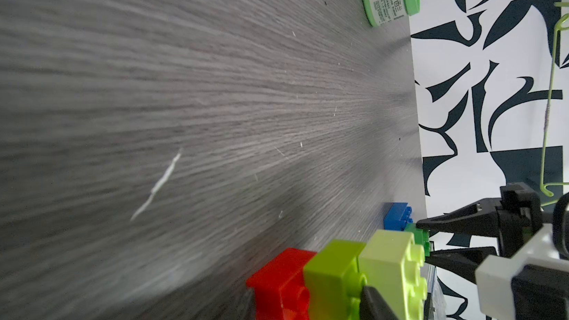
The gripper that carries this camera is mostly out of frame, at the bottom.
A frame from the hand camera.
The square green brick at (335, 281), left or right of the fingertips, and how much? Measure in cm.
Right 1.4 centimetres
